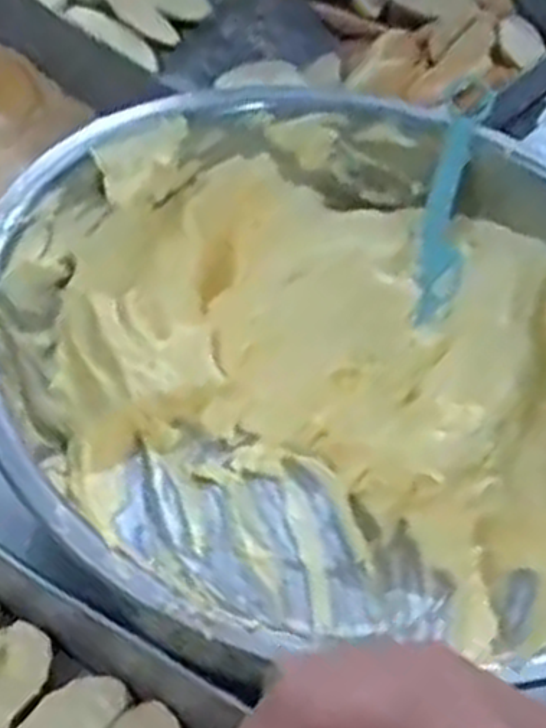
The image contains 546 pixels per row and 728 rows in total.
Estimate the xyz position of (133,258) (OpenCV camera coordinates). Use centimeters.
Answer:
(-8.1, -6.0, 65.5)

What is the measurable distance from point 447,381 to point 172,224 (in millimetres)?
185

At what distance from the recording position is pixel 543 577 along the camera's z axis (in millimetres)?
640

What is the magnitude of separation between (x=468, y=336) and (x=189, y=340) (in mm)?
165

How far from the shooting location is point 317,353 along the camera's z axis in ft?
2.205

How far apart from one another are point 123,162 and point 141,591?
288mm

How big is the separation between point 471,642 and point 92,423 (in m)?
0.244

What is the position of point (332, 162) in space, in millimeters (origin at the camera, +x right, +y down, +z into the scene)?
(36, -122, 700)

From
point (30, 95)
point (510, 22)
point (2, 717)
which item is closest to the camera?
point (2, 717)

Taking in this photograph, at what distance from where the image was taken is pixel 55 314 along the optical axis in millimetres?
638

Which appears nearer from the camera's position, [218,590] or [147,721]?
[147,721]

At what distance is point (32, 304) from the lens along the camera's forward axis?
594 mm

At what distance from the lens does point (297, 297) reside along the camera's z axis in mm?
680

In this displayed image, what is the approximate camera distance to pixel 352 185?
707mm

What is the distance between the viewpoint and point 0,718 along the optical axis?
50.7 cm

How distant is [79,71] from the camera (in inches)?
34.20

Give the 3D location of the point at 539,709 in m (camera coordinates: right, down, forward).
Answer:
(0.077, 0.100, 0.316)

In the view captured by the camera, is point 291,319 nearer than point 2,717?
No

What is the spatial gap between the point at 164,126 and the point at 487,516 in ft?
0.945

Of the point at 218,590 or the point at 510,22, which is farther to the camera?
the point at 510,22

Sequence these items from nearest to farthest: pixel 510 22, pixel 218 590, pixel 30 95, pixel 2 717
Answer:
pixel 2 717, pixel 218 590, pixel 30 95, pixel 510 22

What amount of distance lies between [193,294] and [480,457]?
19.4 centimetres

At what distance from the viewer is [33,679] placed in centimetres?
51.9
